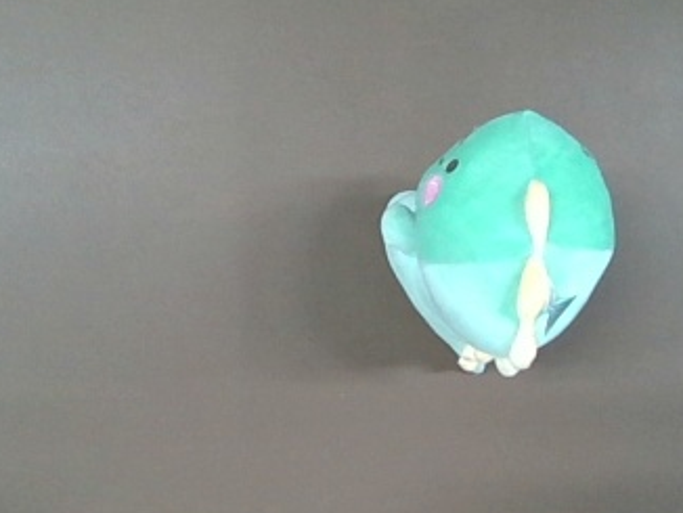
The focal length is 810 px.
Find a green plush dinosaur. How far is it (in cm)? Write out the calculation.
Location: (499, 246)
Opposite edges: (438, 161), (575, 317)
Size in the image = sqrt((575 - 438)**2 + (317 - 161)**2) = 208 px
True size ~ 10.7 cm
Distance = focal length * true size / size in the image = 810 * 10.7 / 208 = 41.7 cm
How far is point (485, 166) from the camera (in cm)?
40.6
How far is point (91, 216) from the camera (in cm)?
57.7
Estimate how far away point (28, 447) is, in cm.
60.1
